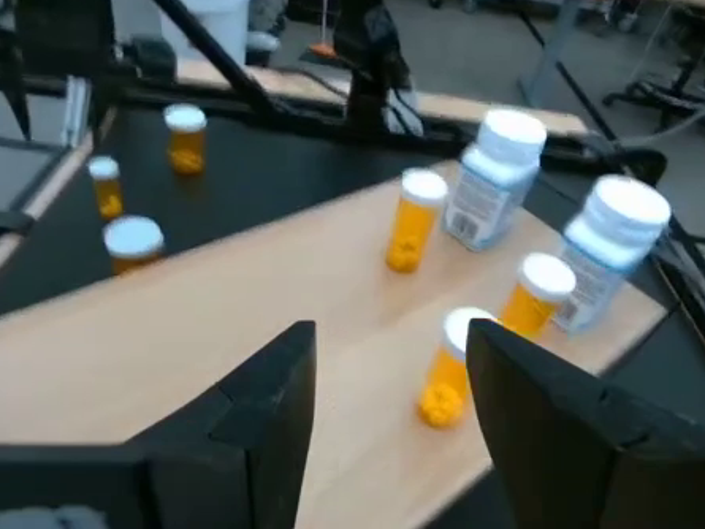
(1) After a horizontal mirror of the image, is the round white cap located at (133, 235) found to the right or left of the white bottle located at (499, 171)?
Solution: right
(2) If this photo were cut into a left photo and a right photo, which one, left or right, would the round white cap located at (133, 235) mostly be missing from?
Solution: right
